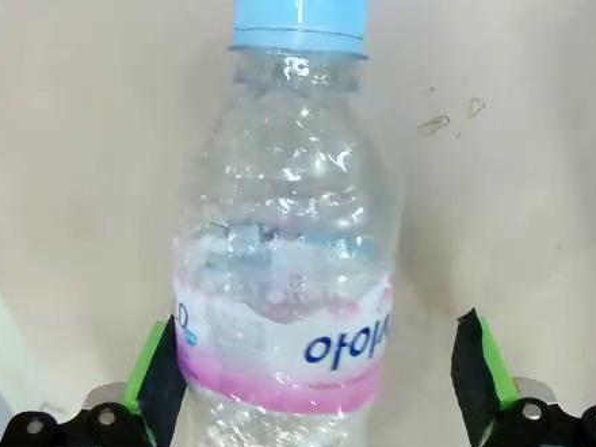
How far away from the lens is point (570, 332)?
0.157 m

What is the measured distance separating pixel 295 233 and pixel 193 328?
3.5 cm

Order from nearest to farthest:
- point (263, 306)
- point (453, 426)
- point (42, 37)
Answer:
point (263, 306) → point (42, 37) → point (453, 426)

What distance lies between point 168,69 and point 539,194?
4.76 inches

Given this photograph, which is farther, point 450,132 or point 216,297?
point 450,132

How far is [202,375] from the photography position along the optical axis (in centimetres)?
11.3

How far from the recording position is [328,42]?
9.6cm

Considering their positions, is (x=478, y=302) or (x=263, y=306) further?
(x=478, y=302)

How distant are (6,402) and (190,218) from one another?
5.918 feet

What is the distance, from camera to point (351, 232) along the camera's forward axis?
0.098 meters

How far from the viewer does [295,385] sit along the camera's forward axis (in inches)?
4.21

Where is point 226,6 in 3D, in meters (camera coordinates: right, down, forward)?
(-0.020, -0.062, 0.131)

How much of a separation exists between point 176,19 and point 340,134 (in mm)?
70

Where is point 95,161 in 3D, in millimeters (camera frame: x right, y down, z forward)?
(-65, -19, 146)

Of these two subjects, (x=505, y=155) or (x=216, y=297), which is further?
(x=505, y=155)

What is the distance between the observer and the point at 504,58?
0.131 meters

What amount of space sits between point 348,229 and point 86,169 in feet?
0.310

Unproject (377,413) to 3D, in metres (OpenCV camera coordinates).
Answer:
(0.029, 0.071, 0.171)

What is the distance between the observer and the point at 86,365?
17.0 cm

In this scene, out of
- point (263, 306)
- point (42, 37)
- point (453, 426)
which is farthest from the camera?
point (453, 426)

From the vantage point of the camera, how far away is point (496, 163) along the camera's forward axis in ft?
0.461

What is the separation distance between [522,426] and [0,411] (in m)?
1.889

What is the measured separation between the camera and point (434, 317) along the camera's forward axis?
0.516 feet
